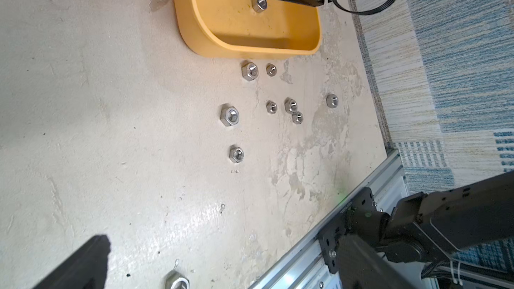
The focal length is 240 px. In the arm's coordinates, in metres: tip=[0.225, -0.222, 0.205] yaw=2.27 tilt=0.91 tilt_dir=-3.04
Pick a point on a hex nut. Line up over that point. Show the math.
Hex nut: at (177, 286)
Going straight down, the gripper lands at: (118, 202)
Gap right in the image ≈ 0.071 m
Gap up in the image ≈ -0.087 m
Image right, in the arm's axes = (cos(yaw), sin(yaw)) = (cos(2.27), sin(2.27)) = (-0.644, 0.765)
Image up, in the arm's axes = (-sin(yaw), cos(yaw)) = (-0.765, -0.644)
Move = gap right × image right + gap up × image up = 0.071 × (-0.644, 0.765) + (-0.087) × (-0.765, -0.644) = (0.021, 0.110) m
New position = tip + move = (0.225, -0.222) + (0.021, 0.110) = (0.246, -0.112) m
Length of the move = √(0.021² + 0.110²) = 0.112 m
Lined up before the move (within 0.02 m)? 0.112 ≥ 0.02, so no
